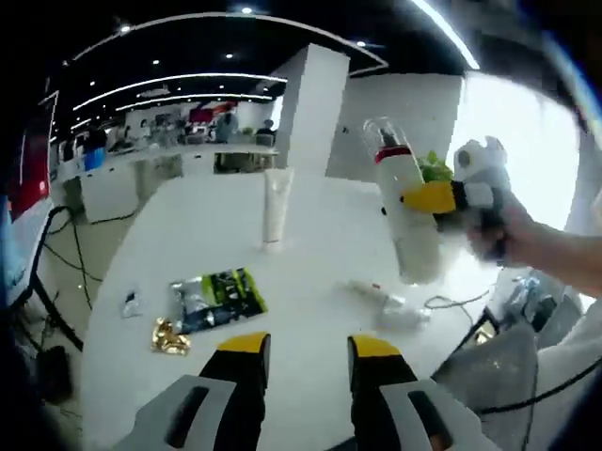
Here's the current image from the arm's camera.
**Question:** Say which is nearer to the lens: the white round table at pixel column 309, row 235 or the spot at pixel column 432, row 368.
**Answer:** the spot at pixel column 432, row 368

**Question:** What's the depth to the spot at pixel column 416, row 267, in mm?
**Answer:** 155 mm

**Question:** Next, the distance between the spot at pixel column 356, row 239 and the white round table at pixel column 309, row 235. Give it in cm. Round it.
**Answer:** 14 cm

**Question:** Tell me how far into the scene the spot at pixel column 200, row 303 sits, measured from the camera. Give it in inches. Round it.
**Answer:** 11 in

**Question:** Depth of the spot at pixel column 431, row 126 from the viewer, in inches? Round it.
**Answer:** 75 in

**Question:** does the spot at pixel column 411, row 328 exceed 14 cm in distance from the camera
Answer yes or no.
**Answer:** yes

